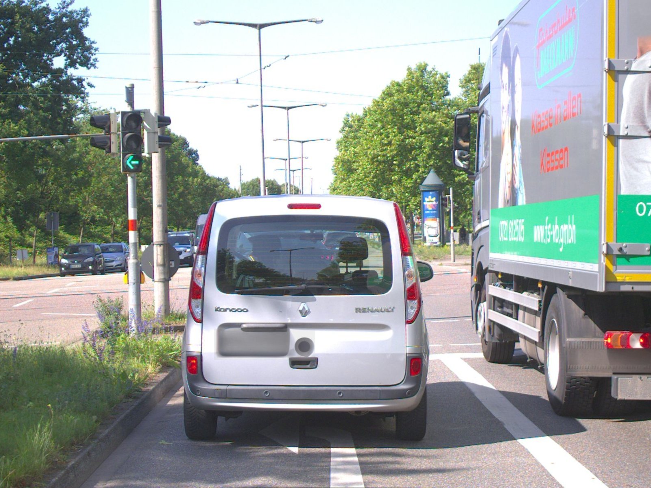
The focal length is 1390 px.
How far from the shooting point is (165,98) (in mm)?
21298

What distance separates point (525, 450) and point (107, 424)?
2.88 m

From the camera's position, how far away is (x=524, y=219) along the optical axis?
45.4ft

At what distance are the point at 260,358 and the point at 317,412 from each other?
612mm

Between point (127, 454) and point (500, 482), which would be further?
point (127, 454)

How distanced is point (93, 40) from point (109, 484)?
6578 cm

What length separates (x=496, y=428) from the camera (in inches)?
429

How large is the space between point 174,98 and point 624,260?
13262 mm

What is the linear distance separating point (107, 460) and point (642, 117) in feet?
13.6

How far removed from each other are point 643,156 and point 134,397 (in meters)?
4.54

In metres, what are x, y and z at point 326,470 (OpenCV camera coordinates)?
(0.00, 1.46, 9.06)

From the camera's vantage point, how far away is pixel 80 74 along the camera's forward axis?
7227 centimetres

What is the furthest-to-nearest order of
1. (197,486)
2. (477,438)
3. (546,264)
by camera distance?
(546,264) → (477,438) → (197,486)

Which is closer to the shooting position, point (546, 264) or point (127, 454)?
point (127, 454)

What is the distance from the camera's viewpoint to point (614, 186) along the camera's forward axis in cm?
924

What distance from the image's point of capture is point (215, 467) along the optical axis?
9.03 metres

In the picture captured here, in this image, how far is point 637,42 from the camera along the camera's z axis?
9.27 metres

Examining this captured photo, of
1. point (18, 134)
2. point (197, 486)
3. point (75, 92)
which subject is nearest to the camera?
point (197, 486)

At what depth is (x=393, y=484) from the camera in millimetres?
8370

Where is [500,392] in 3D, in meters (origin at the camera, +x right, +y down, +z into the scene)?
(1.67, 1.41, 13.35)

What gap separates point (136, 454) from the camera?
969 centimetres

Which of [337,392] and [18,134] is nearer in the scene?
[337,392]

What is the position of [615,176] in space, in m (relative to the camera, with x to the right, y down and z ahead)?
(1.91, -0.44, 9.19)
